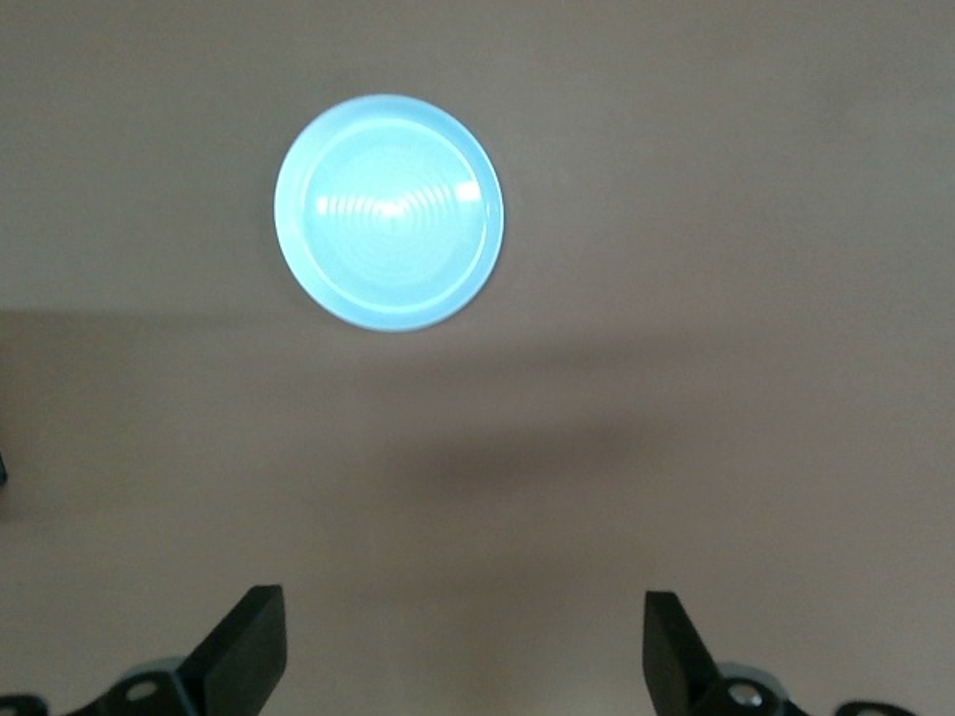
<question>Relative to the gripper's current aim, how far over and up or down is the plate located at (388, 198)?</question>
<answer>left by 8.7cm / up by 17.1cm</answer>
<question>Robot self-check: advance 49cm in gripper direction; still short of the plate? Write 1 for yes and 0 for no.</question>
<answer>0</answer>
